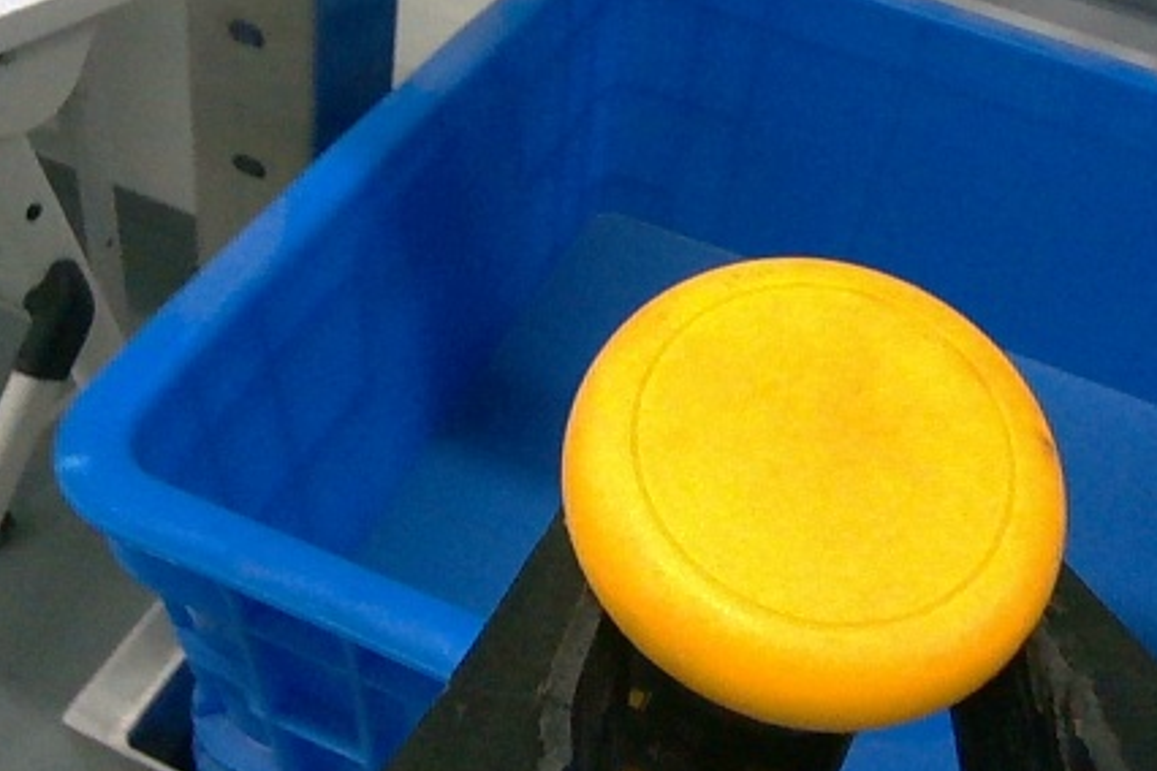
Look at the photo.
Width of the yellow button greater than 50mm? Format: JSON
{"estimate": false}

